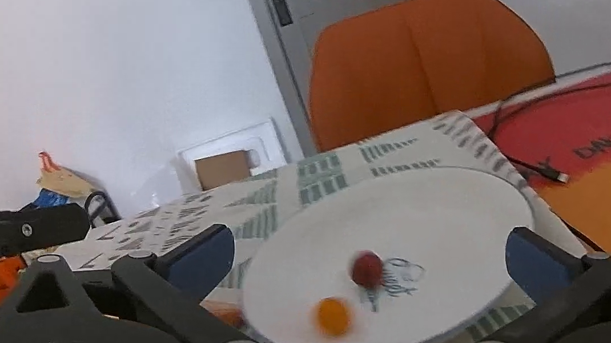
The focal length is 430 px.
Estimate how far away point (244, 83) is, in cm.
173.5
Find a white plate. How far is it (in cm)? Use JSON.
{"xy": [413, 207], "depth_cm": 34.7}
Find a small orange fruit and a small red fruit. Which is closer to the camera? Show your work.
Small orange fruit: at (334, 317), depth ~ 24.8 cm
Small red fruit: at (368, 268), depth ~ 29.0 cm
Compare the depths: 24.8 < 29.0
Closer to the camera: small orange fruit
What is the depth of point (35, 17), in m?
1.51
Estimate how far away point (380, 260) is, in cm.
30.0
